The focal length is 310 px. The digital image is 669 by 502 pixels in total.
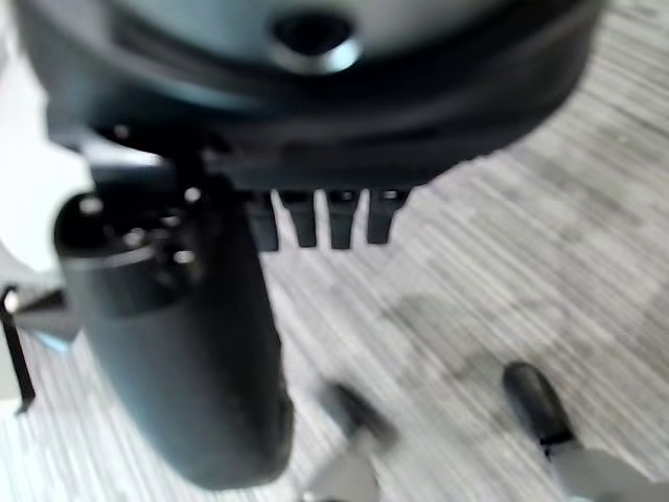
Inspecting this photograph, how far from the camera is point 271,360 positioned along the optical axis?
8.5cm

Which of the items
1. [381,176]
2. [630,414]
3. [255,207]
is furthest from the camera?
[630,414]

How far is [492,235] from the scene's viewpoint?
0.611 m

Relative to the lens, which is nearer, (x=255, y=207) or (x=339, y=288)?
(x=255, y=207)

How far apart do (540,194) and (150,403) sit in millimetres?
700

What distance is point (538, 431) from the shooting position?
50.3 centimetres

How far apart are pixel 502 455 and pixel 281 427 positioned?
622 millimetres

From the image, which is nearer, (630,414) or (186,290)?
(186,290)

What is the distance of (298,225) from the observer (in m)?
0.150

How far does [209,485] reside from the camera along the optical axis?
8.4cm

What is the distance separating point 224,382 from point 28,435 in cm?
181.5

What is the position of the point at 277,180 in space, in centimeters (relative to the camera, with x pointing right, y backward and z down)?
(-1.4, -7.8, -2.0)

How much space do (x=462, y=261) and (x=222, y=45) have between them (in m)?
0.637

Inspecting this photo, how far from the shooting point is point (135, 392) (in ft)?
0.215

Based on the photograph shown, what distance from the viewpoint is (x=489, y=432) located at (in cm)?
56.0

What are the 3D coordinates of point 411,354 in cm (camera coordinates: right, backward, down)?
(15.4, -62.6, 18.3)

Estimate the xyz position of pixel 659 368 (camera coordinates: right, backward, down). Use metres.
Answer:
(0.512, -0.489, 0.168)

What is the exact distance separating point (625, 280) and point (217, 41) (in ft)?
2.309

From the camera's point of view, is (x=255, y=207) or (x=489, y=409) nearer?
(x=255, y=207)

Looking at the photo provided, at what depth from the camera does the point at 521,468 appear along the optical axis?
53.6cm

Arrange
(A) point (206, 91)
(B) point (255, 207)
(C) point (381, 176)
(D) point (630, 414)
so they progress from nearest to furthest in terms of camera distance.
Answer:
1. (A) point (206, 91)
2. (C) point (381, 176)
3. (B) point (255, 207)
4. (D) point (630, 414)

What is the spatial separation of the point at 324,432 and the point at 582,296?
0.559 meters

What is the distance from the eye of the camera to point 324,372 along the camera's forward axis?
2.295ft
